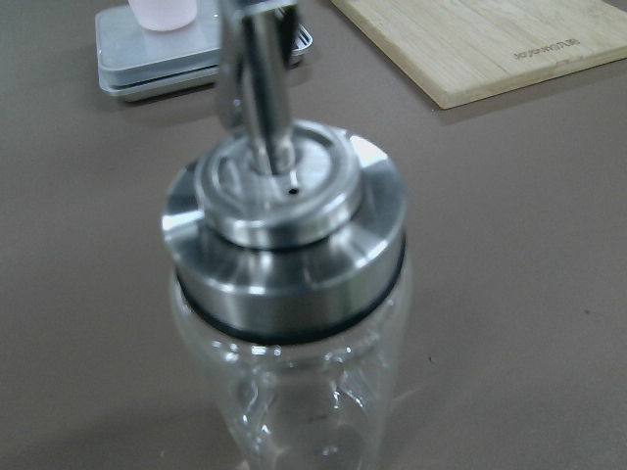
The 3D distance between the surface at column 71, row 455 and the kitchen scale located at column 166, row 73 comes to 314 mm.
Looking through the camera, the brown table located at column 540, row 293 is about 263 mm away.
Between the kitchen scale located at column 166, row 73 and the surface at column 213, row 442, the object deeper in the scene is the kitchen scale located at column 166, row 73.
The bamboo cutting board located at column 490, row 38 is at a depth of 431 mm.
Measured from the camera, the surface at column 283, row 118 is 80 mm away.
